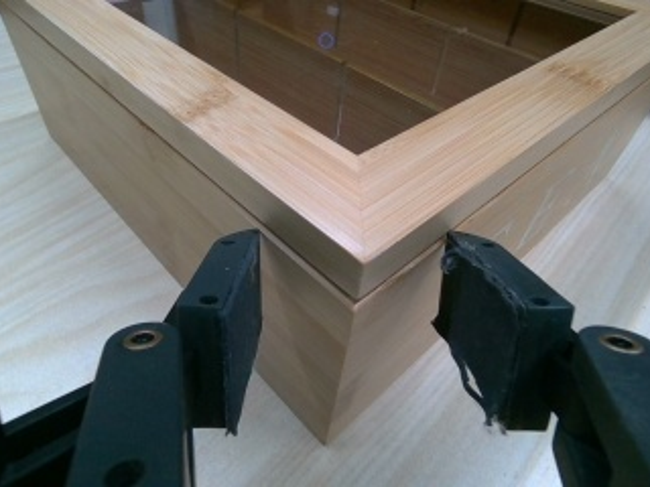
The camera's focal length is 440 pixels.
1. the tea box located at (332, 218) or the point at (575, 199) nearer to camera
the tea box located at (332, 218)
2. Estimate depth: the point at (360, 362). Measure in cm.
10.6cm
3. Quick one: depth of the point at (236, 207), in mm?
102mm
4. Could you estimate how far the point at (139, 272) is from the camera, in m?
0.188m
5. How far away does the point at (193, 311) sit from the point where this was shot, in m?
0.070m
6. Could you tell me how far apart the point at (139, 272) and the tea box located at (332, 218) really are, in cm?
13.2cm
